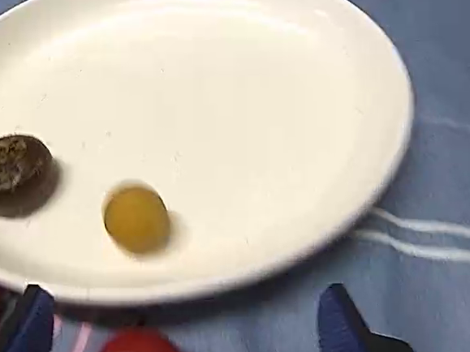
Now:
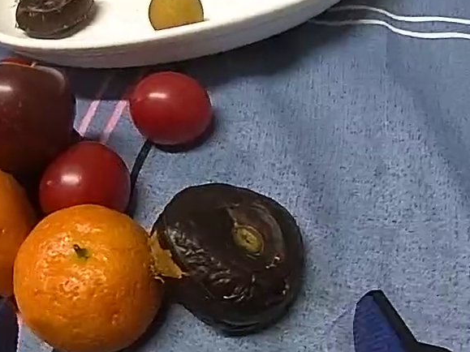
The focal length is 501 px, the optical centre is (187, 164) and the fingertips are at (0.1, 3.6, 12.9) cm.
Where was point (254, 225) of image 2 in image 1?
out of view
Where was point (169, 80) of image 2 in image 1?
[138, 345]
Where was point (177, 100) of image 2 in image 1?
out of view
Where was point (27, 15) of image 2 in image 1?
out of view
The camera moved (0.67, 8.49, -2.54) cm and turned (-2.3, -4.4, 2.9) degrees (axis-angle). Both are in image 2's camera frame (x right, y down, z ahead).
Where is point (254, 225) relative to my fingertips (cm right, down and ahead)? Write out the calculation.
Match in image 1: out of view, so can't triangulate
Estimated depth ≈ 13.5 cm
Right of the camera = (x − centre x) × depth ÷ focal length = (254 − 187) × 13.5 ÷ 501 = 1.8 cm
Down from the camera = (y − centre y) × depth ÷ focal length = (225 − 164) × 13.5 ÷ 501 = 1.6 cm
Offset = (right, down, depth) − fingertips = (1.8, 1.6, 13.5) − (0.1, 3.6, 12.9) = (1.7, -2.0, 0.6) cm
Would closing now pinch that exact spot? maybe
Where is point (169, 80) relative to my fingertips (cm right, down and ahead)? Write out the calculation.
Match in image 1: (138, 345)
Lens distortion: small
Without the rotation = (138, 345) rotated by (2.3, 4.4, -2.9) degrees = (186, 323)
Disparity in y = 323 − 80 = 243 px
Pixels from centre = 323 − 164 = 159 px
Depth = (focal length × move down − pixels from centre × move ahead) ÷ disparity = (501 × 8.49 − 159 × (-2.54)) ÷ 243 = (4253.49 − (-403.86)) ÷ 243 = 4657.35 ÷ 243 = 19.2 cm
Right of the camera = (x − centre x) × depth ÷ focal length = (169 − 187) × 19.2 ÷ 501 = -0.7 cm
Down from the camera = (y − centre y) × depth ÷ focal length = (80 − 164) × 19.2 ÷ 501 = -3.2 cm
Offset = (right, down, depth) − fingertips = (-0.7, -3.2, 19.2) − (0.1, 3.6, 12.9) = (-0.8, -6.8, 6.3) cm
Would closing now pinch that exact spot? no
